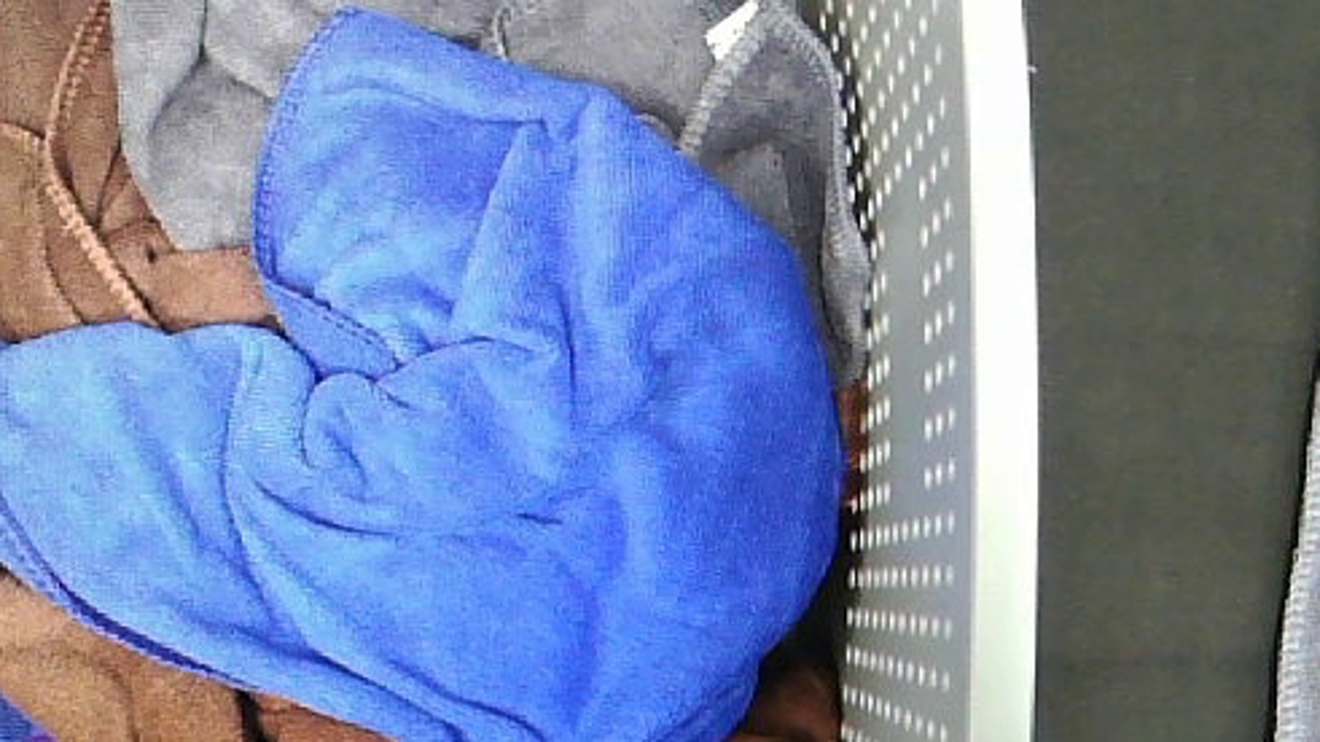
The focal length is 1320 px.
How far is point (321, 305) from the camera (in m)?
0.343
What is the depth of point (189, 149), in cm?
34.3
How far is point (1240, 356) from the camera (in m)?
0.390
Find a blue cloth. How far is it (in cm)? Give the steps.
Pixel: (506, 520)
Opposite edges: (244, 686), (590, 88)
Span in the image = sqrt((590 - 244)^2 + (686 - 88)^2) = 691 px
Actual span ≈ 17.3 cm
Depth = focal length * actual span / span in the image = 1320 * 17.3 / 691 = 33.0 cm
